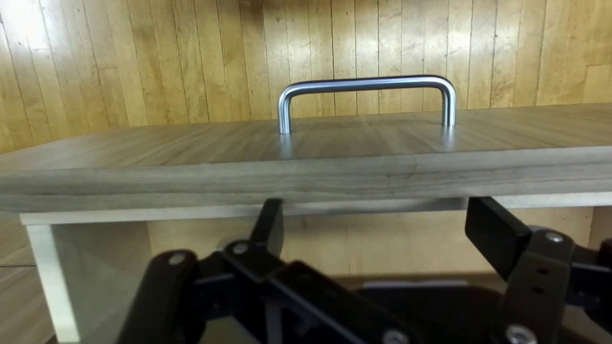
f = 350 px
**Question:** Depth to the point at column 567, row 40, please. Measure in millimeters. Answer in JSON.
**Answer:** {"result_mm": 865}

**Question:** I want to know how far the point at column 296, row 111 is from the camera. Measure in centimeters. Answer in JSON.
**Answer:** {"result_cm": 94.2}

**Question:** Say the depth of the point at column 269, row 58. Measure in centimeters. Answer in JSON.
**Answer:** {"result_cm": 91.1}

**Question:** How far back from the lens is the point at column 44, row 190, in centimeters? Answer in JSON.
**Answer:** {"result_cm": 15.8}

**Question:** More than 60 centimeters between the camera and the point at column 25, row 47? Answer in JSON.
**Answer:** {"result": true}

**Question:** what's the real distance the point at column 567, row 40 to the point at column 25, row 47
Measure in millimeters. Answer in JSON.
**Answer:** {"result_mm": 1403}

